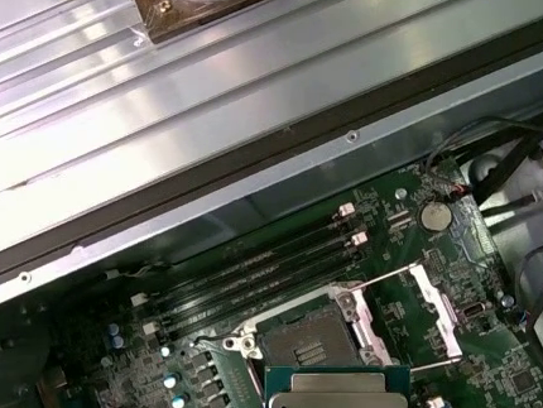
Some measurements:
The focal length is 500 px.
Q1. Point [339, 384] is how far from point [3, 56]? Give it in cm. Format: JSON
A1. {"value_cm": 38}

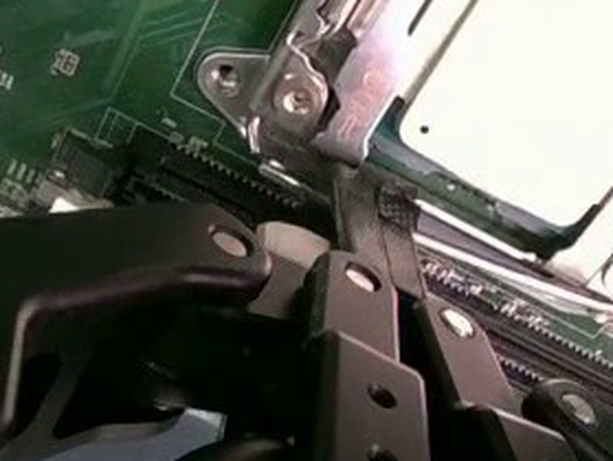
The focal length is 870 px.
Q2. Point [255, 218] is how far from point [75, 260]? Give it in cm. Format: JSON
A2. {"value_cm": 7}

